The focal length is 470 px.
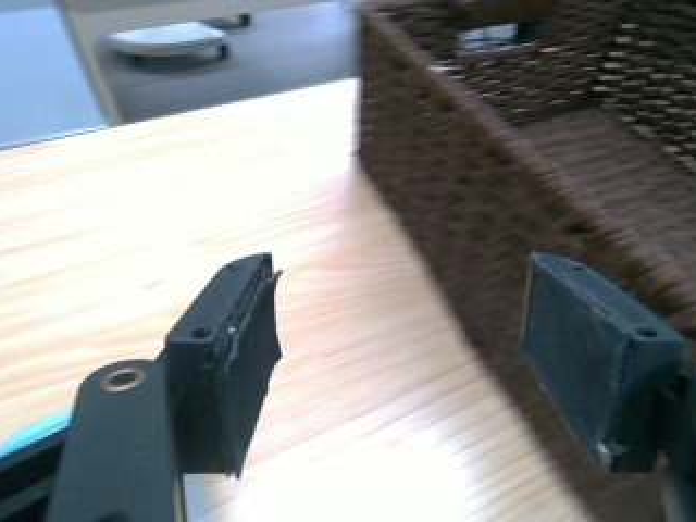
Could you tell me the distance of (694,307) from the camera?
0.14 metres

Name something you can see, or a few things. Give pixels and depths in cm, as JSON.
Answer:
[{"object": "dark brown woven wicker basket", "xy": [588, 164], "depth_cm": 37.0}]

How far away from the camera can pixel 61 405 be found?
0.24 metres

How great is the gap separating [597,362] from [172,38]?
2007 mm

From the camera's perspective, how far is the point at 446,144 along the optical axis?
250 millimetres

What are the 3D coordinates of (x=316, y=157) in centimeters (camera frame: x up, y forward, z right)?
(8.7, 39.5, -2.6)

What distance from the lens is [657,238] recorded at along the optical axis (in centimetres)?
31.6

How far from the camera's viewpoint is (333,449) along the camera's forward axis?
0.747ft

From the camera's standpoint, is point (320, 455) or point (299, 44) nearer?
point (320, 455)

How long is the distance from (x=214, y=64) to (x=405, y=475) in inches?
74.81

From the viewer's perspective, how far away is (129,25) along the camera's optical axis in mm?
1681

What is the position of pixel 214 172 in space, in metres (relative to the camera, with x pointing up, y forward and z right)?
(0.071, 0.380, -0.107)

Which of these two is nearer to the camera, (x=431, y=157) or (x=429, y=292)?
(x=431, y=157)

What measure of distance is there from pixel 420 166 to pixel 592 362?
0.727ft

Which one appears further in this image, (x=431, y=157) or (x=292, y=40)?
(x=292, y=40)

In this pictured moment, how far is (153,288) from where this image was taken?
297 millimetres

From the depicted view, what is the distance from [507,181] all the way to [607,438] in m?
0.15

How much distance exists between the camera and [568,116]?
1.365ft
